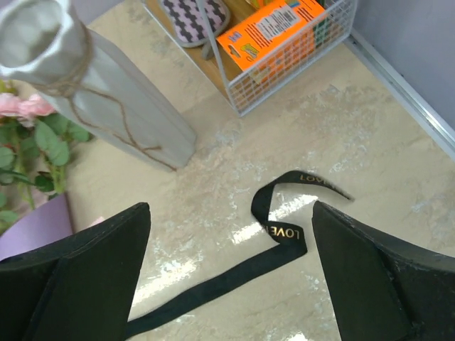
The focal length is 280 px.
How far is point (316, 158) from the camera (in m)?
0.366
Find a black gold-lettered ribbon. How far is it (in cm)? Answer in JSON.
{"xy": [288, 234], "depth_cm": 34.7}
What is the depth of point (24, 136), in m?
0.450
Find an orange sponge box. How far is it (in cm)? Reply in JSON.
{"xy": [252, 40], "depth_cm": 36.0}
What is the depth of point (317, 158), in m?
0.365
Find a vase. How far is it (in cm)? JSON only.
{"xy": [76, 69], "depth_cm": 20.5}
